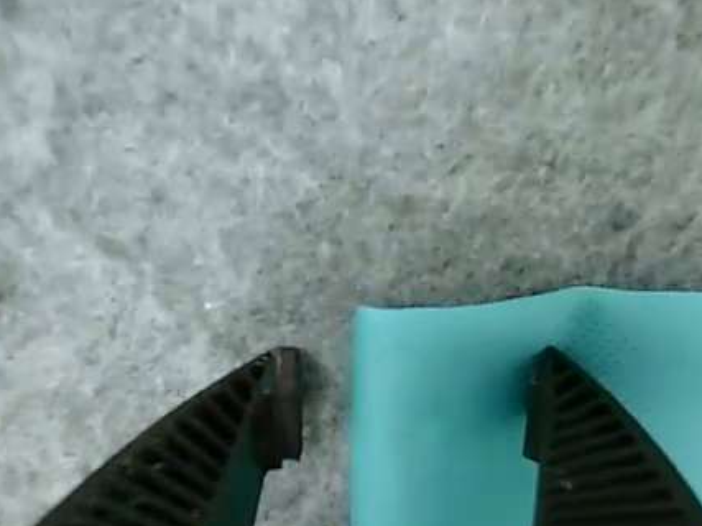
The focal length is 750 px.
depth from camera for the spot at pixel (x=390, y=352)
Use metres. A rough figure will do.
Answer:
0.12 m
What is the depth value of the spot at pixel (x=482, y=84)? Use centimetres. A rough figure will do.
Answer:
11 cm
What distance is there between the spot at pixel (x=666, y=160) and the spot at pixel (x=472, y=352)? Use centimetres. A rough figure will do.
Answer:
4 cm
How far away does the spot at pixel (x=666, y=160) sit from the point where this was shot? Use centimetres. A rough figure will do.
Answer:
12 cm
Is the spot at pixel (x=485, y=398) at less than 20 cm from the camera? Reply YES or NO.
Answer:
YES
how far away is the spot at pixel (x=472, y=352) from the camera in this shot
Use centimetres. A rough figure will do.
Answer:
12 cm
